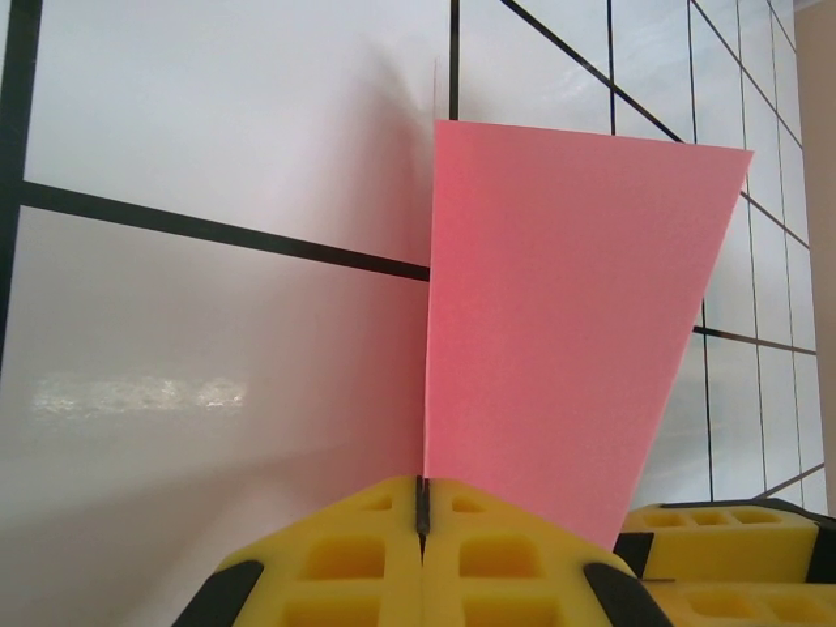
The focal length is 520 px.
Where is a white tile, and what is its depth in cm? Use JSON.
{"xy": [733, 359], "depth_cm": 31.0}
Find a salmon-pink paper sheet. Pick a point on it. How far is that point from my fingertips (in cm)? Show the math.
Where the fingertips would meet: pixel (423, 504), depth ≈ 9.4 cm
Salmon-pink paper sheet: pixel (576, 241), depth ≈ 11.1 cm
Ahead = object depth - fingertip depth = 11.1 - 9.4 = 1.7 cm
Right of the fingertips ≈ 3.3 cm
Down from the fingertips ≈ -5.0 cm
Straight-line distance = √(ahead² + right² + down²) = √(1.7² + 3.3² + (-5.0)²) = 6.2 cm
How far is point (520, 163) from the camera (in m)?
0.114
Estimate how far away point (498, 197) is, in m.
0.116
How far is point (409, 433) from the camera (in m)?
0.131
